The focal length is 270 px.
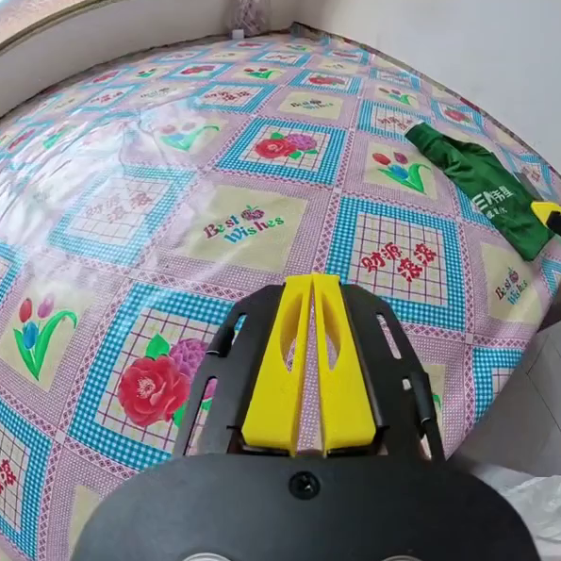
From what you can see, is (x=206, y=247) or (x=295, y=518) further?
(x=206, y=247)

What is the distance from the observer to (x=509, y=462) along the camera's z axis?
848 mm

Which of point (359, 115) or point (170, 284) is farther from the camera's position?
point (359, 115)

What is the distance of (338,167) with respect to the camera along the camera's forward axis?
54.9cm

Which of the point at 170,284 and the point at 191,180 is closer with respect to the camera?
the point at 170,284

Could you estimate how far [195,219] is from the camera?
45.6 cm

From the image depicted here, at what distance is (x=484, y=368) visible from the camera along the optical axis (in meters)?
0.338

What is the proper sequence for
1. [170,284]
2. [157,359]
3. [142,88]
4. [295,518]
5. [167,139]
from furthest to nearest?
[142,88] → [167,139] → [170,284] → [157,359] → [295,518]

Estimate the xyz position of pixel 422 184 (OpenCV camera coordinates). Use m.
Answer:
(0.328, -0.228, 0.537)

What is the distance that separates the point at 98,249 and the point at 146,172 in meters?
0.212

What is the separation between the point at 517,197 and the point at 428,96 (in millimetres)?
679

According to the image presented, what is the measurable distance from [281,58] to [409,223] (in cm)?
110.4

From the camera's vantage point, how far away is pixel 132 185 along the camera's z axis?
50.9 centimetres

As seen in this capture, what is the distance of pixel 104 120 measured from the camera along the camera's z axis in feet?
2.235

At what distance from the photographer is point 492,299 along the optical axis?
15.69 inches

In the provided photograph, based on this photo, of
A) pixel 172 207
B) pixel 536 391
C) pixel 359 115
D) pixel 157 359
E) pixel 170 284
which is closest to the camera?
pixel 157 359

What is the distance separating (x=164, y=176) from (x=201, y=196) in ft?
0.396

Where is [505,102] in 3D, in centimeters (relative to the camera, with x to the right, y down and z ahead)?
(88.7, -74.0, 66.6)

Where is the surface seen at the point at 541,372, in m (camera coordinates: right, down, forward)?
(1.590, 0.587, 1.053)

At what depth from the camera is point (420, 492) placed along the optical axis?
4.0cm

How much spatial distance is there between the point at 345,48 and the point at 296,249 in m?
1.561

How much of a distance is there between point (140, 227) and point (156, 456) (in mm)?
371

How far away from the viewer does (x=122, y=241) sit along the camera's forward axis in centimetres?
43.2
